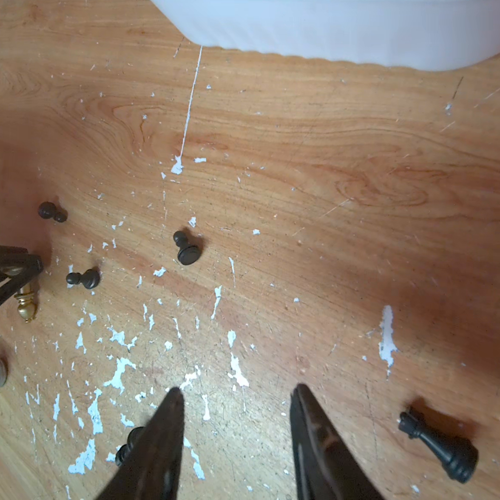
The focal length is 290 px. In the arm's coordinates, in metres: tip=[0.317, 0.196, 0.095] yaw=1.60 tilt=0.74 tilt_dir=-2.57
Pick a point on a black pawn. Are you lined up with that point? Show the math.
Black pawn: at (190, 251)
Spot straight below the gripper: (299, 352)
Gap right in the picture ≈ -0.071 m
Gap up in the picture ≈ 0.058 m
Picture right, in the arm's axes = (cos(yaw), sin(yaw)) = (cos(1.60), sin(1.60)) = (-0.029, 1.000)
Picture up, in the arm's axes = (-sin(yaw), cos(yaw)) = (-1.000, -0.029)
Move = gap right · picture right + gap up · picture up = -0.071 · (-0.029, 1.000) + 0.058 · (-1.000, -0.029) = (-0.056, -0.073) m
New position = tip + move = (0.317, 0.196) + (-0.056, -0.073) = (0.261, 0.123) m
Length of the move = √((-0.056)² + (-0.073)²) = 0.092 m
Lined up (within 0.02 m)? 0.092 ≥ 0.02, so no
